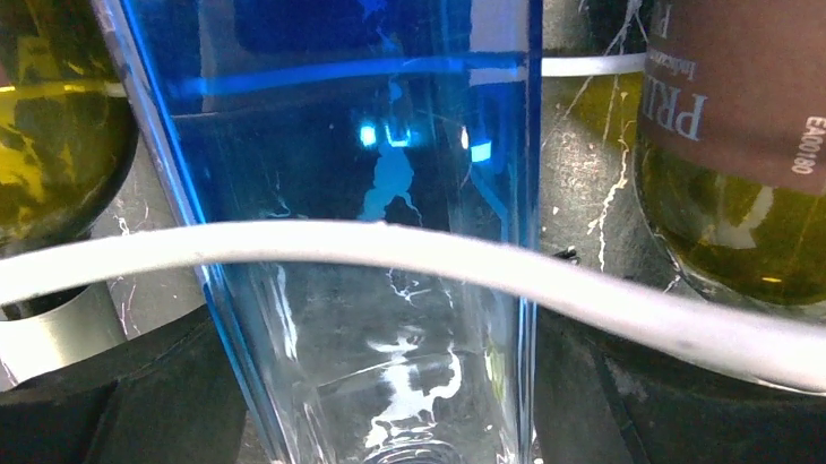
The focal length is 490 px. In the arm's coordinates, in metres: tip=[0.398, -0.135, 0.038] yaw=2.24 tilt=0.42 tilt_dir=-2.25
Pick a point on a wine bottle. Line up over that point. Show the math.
Wine bottle: pixel (29, 122)
Where the gripper would land: (388, 293)
Gap right in the image ~ -0.061 m
Gap up in the image ~ 0.061 m
Image right, in the arm's axes = (cos(yaw), sin(yaw)) = (cos(2.24), sin(2.24)) = (-0.620, 0.784)
Image up, in the arm's axes = (-sin(yaw), cos(yaw)) = (-0.784, -0.620)
Move = gap right * image right + gap up * image up = -0.061 * (-0.620, 0.784) + 0.061 * (-0.784, -0.620) = (-0.010, -0.086) m
Goal = tip + move = (0.398, -0.135) + (-0.010, -0.086) = (0.388, -0.221) m
Distance to move = sqrt((-0.010)**2 + (-0.086)**2) = 0.087 m
Lined up before the move (within 0.02 m)? 0.087 >= 0.02, so no
